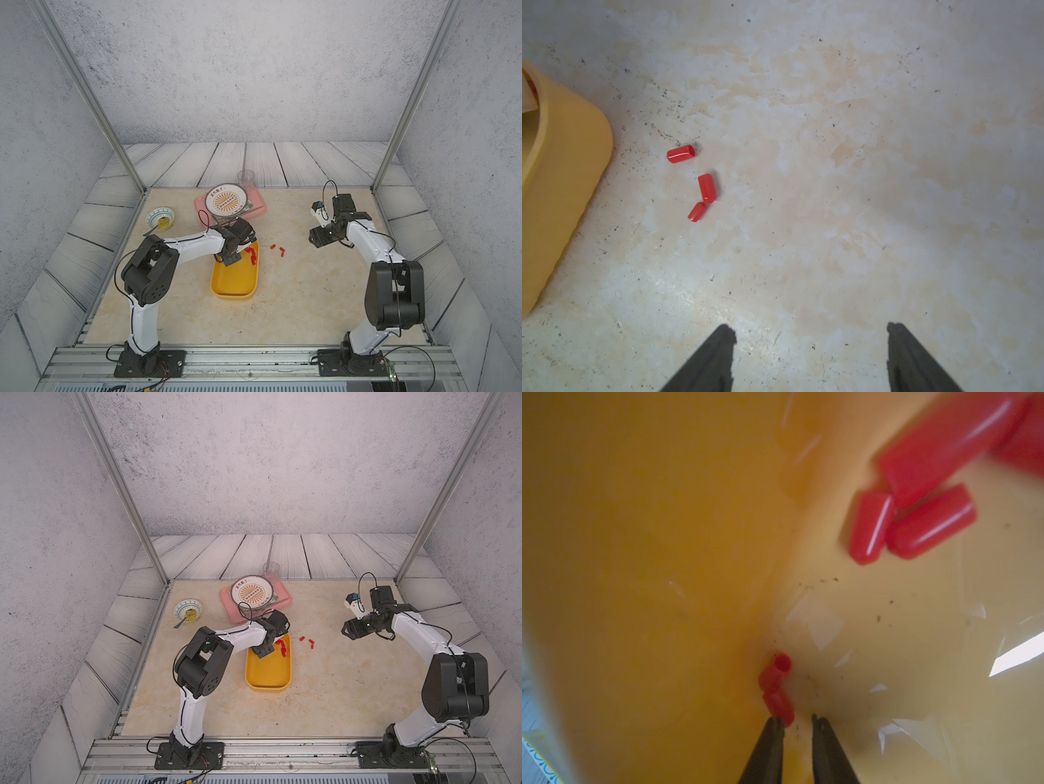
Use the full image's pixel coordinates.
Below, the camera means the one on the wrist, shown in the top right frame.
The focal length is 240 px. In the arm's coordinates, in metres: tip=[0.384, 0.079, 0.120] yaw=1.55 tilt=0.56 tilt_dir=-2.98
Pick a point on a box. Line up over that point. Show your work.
Box: pixel (551, 174)
Where the gripper would land: (828, 266)
Gap right in the image ~ -0.203 m
Gap up in the image ~ 0.068 m
Image right, in the arm's axes = (cos(yaw), sin(yaw)) = (cos(1.55), sin(1.55)) = (0.021, 1.000)
Image up, in the arm's axes = (-sin(yaw), cos(yaw)) = (-1.000, 0.021)
Move = gap right * image right + gap up * image up = -0.203 * (0.021, 1.000) + 0.068 * (-1.000, 0.021) = (-0.072, -0.202) m
Target = tip + move = (0.384, 0.079) + (-0.072, -0.202) = (0.312, -0.123) m
Distance to move = sqrt((-0.072)**2 + (-0.202)**2) = 0.214 m
Already lined up (within 0.02 m)? 0.214 >= 0.02, so no
